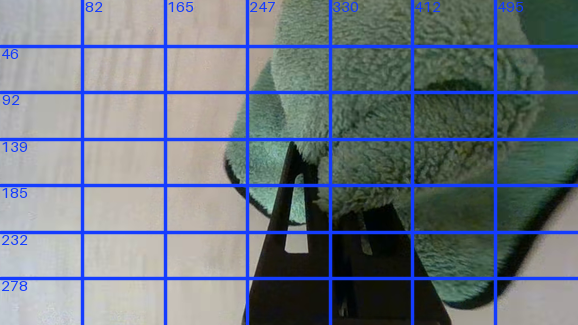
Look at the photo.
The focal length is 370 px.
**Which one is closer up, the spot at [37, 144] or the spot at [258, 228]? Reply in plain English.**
Of the spot at [37, 144] and the spot at [258, 228], the one in front from the camera's view is the spot at [258, 228].

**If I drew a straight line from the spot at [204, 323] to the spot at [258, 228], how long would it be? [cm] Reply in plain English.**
The spot at [258, 228] lies at a distance from the spot at [204, 323] of about 6.3 cm.

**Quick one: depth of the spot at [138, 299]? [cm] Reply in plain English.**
In this image, the depth of the spot at [138, 299] is roughly 21.5 cm.

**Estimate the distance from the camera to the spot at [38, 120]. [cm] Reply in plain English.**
The camera sees the spot at [38, 120] at a depth of 23.3 cm.

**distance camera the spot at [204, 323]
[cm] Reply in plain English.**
The distance from the camera to the spot at [204, 323] is 20.4 cm.

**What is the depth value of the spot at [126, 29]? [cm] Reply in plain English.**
The camera depth at the spot at [126, 29] is 21.6 cm.

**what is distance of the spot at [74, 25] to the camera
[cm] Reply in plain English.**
From the viewpoint of this photo, the spot at [74, 25] is 22.6 cm away.

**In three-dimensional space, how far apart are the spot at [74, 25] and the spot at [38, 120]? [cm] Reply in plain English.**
The spot at [38, 120] lies at a distance from the spot at [74, 25] of about 6.4 cm.

